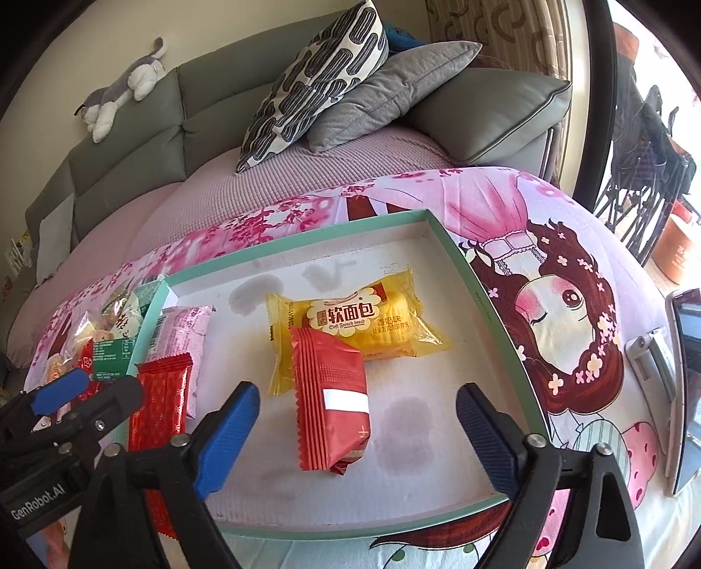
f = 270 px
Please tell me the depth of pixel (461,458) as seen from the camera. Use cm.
Looks like 12.9 cm.
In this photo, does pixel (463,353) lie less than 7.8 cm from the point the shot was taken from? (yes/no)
No
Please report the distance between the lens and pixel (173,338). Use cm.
It's roughly 17.3 cm from the lens.
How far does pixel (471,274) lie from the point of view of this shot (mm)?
The camera is 179 mm from pixel (471,274).
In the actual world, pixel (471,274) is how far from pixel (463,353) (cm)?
That's roughly 5.7 cm.
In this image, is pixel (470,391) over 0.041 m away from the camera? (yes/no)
Yes
